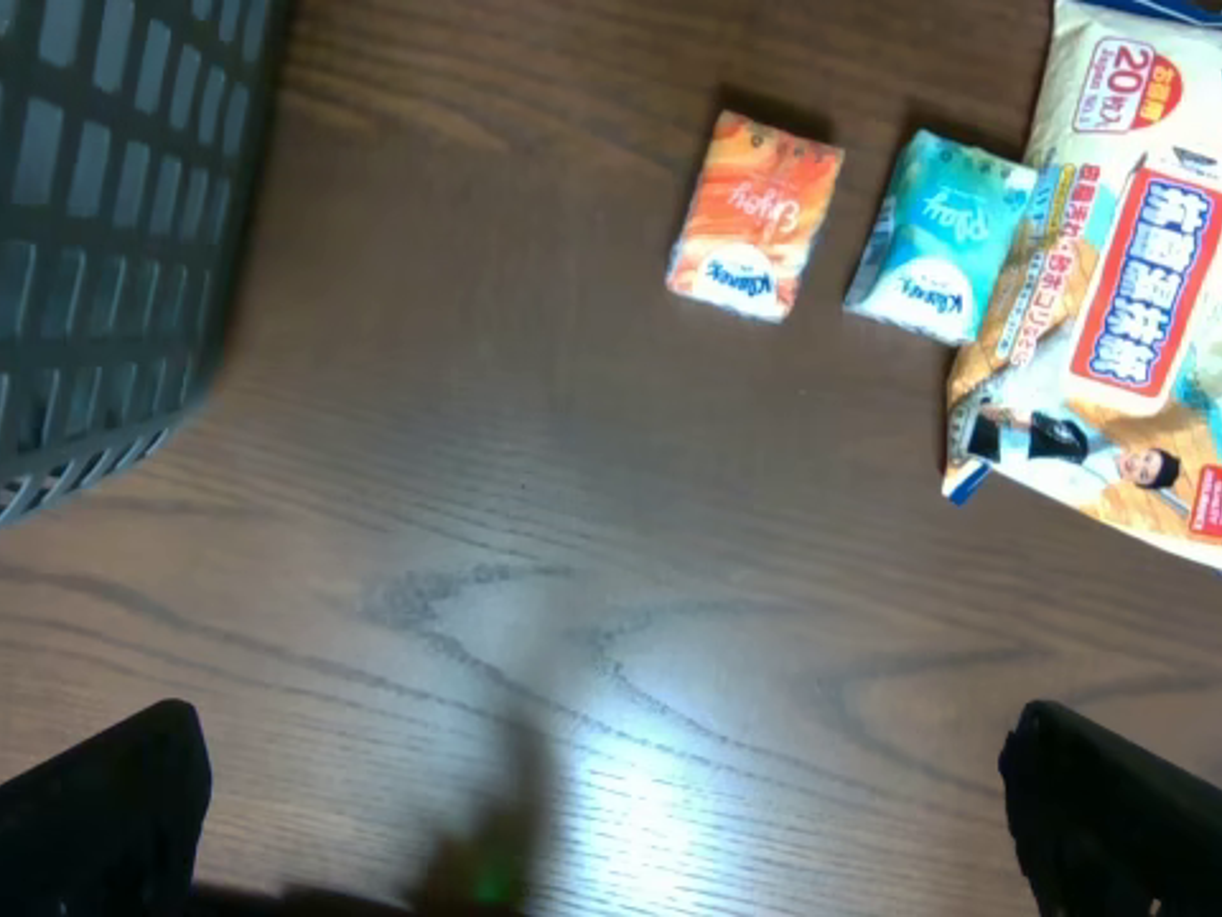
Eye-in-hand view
[request] check: width of the teal packet at (961, 192) < 1.1 inches? True or false?
[reply] false
[request] Depth to the teal packet at (961, 192), please. In inches, please. Digits only.
[reply] 12.8
[request] What's the span of the teal packet at (961, 192) along its longest direction? In inches, please. Digits only.
[reply] 2.9
